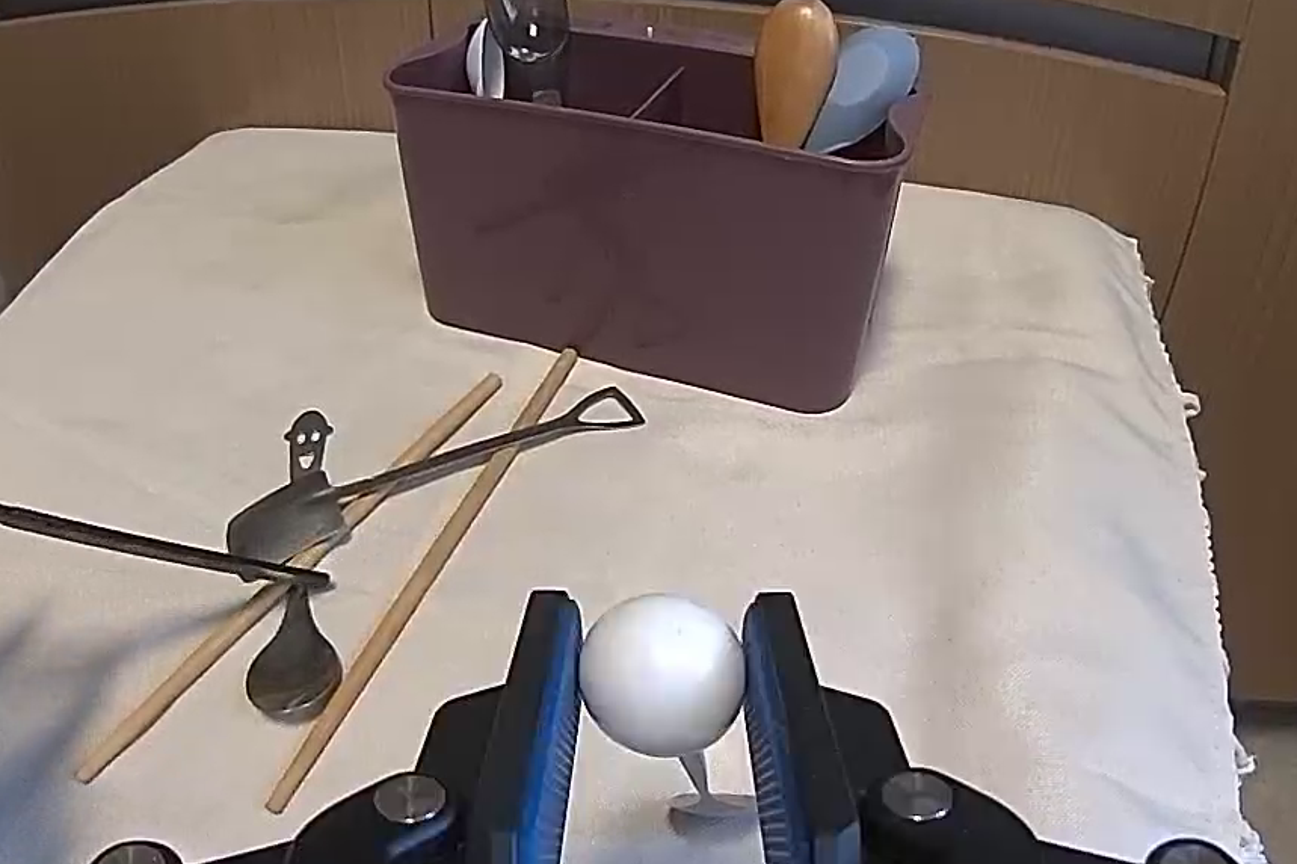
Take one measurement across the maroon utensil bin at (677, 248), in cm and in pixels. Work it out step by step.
True span ≈ 13.0 cm
Opposite edges: (589, 356), (669, 34)
Apparent span = √((669 − 589)² + (356 − 34)²) = 332 px
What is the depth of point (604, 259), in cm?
32.4
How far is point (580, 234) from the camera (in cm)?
32.1
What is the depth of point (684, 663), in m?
0.104
